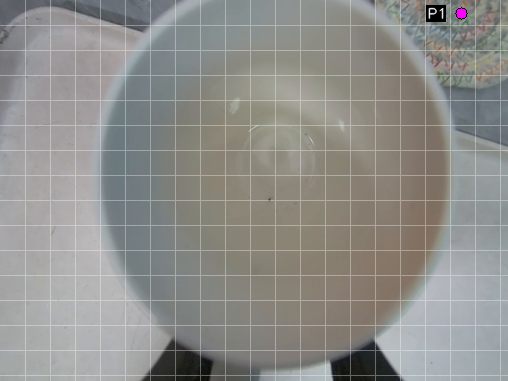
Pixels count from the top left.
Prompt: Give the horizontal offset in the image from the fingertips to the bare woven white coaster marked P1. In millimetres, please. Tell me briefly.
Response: 116 mm right to line up with the bare woven white coaster marked P1.

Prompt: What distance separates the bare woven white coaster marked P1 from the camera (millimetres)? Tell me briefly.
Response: About 155 mm from the camera.

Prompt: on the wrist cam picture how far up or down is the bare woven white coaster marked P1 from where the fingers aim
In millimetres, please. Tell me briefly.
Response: 92 mm up.

